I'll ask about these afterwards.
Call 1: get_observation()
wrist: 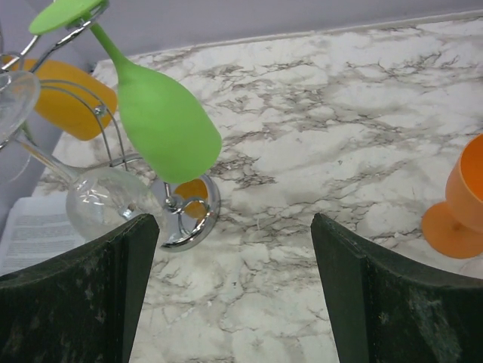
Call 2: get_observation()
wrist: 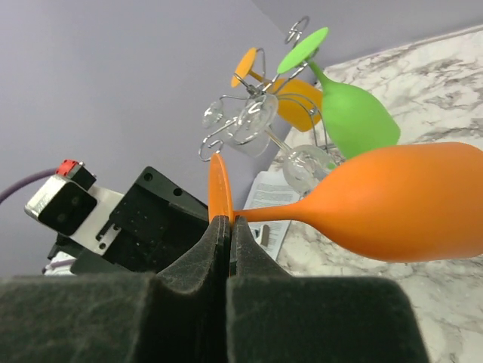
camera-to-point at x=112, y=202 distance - 276 millimeters
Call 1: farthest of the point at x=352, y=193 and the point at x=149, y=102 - the point at x=352, y=193
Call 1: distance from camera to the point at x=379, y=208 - 413 millimeters
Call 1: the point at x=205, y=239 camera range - 475 millimeters
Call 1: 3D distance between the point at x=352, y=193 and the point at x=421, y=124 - 152 millimeters
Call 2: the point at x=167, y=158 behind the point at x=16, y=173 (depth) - 156 millimeters
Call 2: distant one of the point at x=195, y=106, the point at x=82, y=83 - the point at x=195, y=106
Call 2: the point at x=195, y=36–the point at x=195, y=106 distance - 190 millimeters
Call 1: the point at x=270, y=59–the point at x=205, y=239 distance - 380 millimeters
